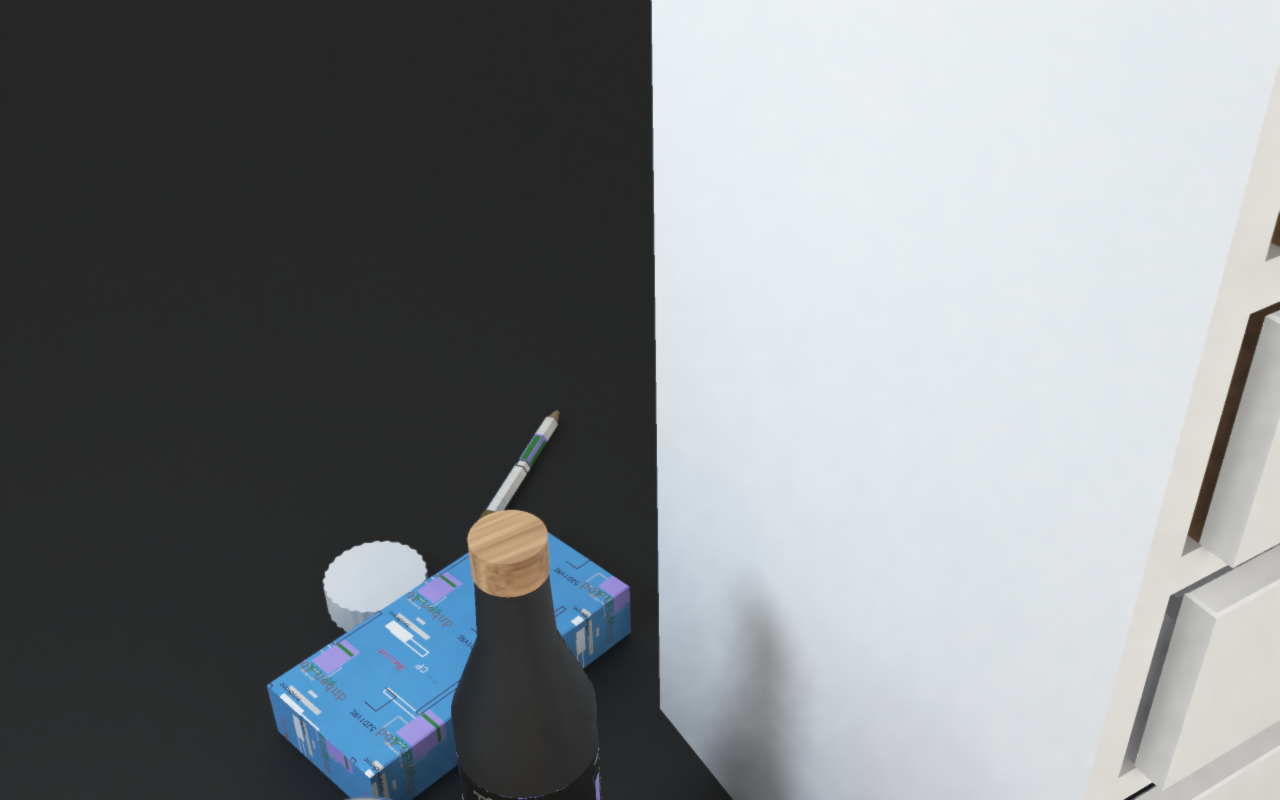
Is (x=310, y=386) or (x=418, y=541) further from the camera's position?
(x=310, y=386)

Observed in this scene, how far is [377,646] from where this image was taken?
0.760m

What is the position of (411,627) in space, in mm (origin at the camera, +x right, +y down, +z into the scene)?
(-122, 122, 771)

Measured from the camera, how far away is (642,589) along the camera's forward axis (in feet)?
2.770

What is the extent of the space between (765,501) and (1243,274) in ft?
0.875

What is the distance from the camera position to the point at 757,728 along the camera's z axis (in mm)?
669

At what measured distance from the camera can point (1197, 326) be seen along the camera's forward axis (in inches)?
14.04

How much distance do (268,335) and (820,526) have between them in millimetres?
622

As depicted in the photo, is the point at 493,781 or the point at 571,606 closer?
the point at 493,781

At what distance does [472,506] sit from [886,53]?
0.539 meters

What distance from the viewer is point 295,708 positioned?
28.64 inches

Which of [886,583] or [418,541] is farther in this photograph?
[418,541]

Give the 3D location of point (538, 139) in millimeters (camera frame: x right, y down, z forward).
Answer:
(-93, -237, 1312)

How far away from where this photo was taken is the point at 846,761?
0.601m

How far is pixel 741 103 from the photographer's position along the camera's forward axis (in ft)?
1.659

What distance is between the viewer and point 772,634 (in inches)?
24.51

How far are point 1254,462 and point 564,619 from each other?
17.76 inches
